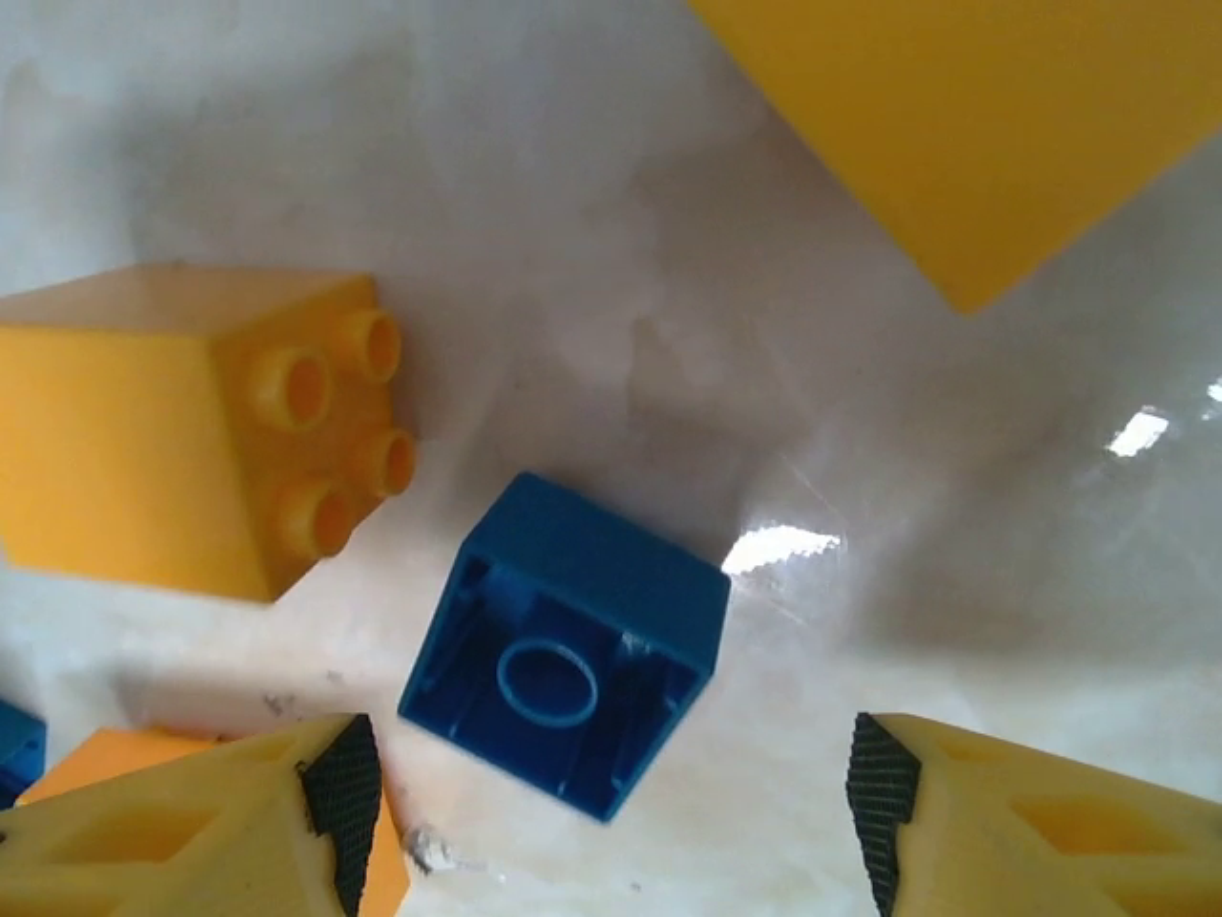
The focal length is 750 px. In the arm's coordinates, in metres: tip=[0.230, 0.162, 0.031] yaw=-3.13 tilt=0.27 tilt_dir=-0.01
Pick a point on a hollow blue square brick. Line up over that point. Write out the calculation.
Hollow blue square brick: pixel (575, 631)
Where the gripper would land: (618, 743)
Offset right in the image ~ -0.007 m
Offset up in the image ~ 0.013 m
Image right, in the arm's axes = (cos(yaw), sin(yaw)) = (cos(-3.13), sin(-3.13)) = (-1.000, -0.012)
Image up, in the arm's axes = (-sin(yaw), cos(yaw)) = (0.012, -1.000)
Move = offset right * image right + offset up * image up = -0.007 * (-1.000, -0.012) + 0.013 * (0.012, -1.000) = (0.007, -0.013) m
Target = tip + move = (0.230, 0.162) + (0.007, -0.013) = (0.237, 0.149) m
Length of the move = sqrt(0.007**2 + (-0.013)**2) = 0.015 m
Lined up before the move (within 0.02 m)? 0.015 < 0.02, so yes
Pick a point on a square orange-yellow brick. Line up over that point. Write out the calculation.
Square orange-yellow brick: pixel (201, 438)
Where the gripper would land: (618, 743)
Offset right in the image ~ -0.042 m
Offset up in the image ~ 0.041 m
Image right, in the arm's axes = (cos(yaw), sin(yaw)) = (cos(-3.13), sin(-3.13)) = (-1.000, -0.012)
Image up, in the arm's axes = (-sin(yaw), cos(yaw)) = (0.012, -1.000)
Move = offset right * image right + offset up * image up = -0.042 * (-1.000, -0.012) + 0.041 * (0.012, -1.000) = (0.042, -0.040) m
Target = tip + move = (0.230, 0.162) + (0.042, -0.040) = (0.272, 0.122) m
Length of the move = sqrt(0.042**2 + (-0.040)**2) = 0.058 m
Lined up before the move (within 0.02 m)? 0.058 >= 0.02, so no
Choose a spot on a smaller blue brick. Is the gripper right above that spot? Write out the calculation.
Smaller blue brick: pixel (23, 734)
Where the gripper would land: (618, 743)
Offset right in the image ~ -0.139 m
Offset up in the image ~ -0.050 m
Image right, in the arm's axes = (cos(yaw), sin(yaw)) = (cos(-3.13), sin(-3.13)) = (-1.000, -0.012)
Image up, in the arm's axes = (-sin(yaw), cos(yaw)) = (0.012, -1.000)
Move = offset right * image right + offset up * image up = -0.139 * (-1.000, -0.012) + (-0.050) * (0.012, -1.000) = (0.138, 0.052) m
Target = tip + move = (0.230, 0.162) + (0.138, 0.052) = (0.368, 0.214) m
Length of the move = sqrt(0.138**2 + 0.052**2) = 0.147 m
Lined up (within 0.02 m)? 0.147 >= 0.02, so no
